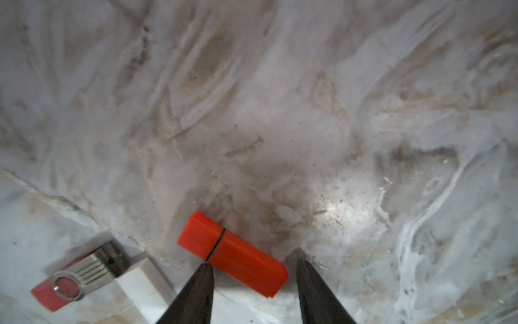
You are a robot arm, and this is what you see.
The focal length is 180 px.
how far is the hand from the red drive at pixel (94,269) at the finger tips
8.1 cm.
